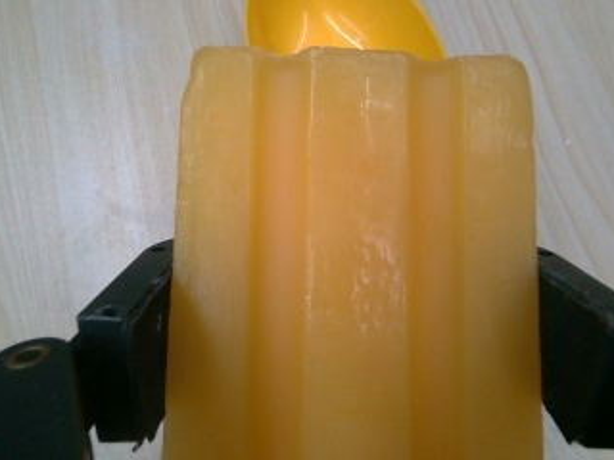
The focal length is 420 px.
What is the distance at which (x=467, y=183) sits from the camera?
0.075 m

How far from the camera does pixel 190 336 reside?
73mm

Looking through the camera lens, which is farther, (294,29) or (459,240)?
(294,29)

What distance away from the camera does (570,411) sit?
0.227 feet

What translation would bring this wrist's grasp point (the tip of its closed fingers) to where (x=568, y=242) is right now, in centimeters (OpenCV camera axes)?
(12.4, 0.0, 9.8)

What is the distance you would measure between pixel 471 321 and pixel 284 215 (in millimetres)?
37

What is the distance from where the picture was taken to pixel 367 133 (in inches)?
2.96

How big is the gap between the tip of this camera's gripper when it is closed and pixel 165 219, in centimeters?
12.3

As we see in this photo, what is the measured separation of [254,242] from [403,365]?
3.4 centimetres

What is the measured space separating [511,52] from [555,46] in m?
0.027

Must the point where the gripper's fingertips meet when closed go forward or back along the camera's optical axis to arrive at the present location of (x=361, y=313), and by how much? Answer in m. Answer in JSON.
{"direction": "back", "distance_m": 0.040}

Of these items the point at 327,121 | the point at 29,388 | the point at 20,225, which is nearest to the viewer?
the point at 29,388

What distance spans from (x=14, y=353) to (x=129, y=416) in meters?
0.020

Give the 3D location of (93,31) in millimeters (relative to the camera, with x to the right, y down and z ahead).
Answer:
(-120, -112, 232)

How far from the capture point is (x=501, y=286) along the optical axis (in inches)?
2.91

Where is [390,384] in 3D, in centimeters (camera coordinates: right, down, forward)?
(1.4, 2.6, 7.1)

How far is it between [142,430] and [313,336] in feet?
0.104

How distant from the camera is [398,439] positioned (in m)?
0.071

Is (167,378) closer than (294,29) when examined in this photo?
Yes

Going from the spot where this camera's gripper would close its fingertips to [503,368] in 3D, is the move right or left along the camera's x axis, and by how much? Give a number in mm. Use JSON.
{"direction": "right", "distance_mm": 27}

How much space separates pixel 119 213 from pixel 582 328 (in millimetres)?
198

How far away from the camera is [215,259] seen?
2.89 inches

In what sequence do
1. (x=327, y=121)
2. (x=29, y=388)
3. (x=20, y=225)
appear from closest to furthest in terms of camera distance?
1. (x=29, y=388)
2. (x=327, y=121)
3. (x=20, y=225)

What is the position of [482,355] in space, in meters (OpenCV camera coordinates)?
(0.030, 0.022, 0.072)

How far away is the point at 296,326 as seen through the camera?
72 mm

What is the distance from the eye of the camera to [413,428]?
0.072 metres
